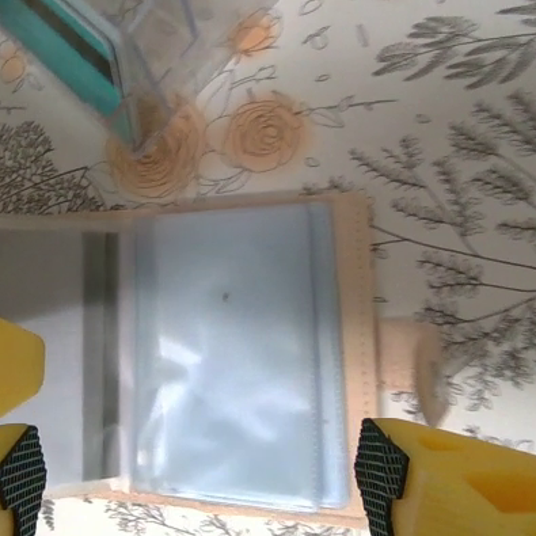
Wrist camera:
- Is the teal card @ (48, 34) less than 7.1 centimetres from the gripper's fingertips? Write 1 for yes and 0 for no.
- 0
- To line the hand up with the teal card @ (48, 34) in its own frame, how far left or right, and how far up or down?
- left: 5.1 centimetres, up: 6.0 centimetres
